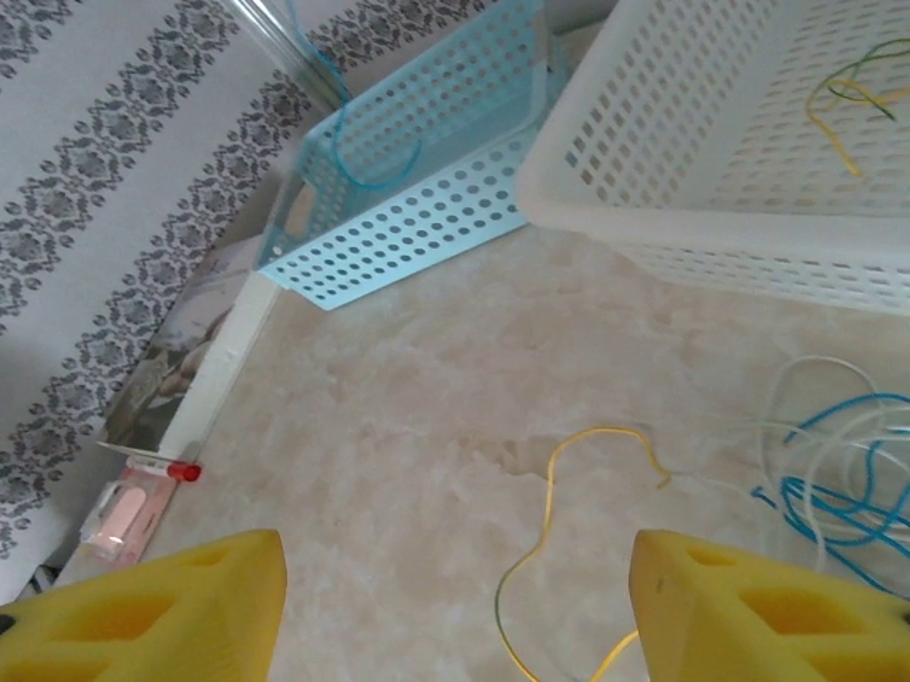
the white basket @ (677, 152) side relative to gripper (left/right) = Right.
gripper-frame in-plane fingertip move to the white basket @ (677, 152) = Right: 13.3 centimeters; up: 3.3 centimeters.
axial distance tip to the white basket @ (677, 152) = 28.0 centimeters.
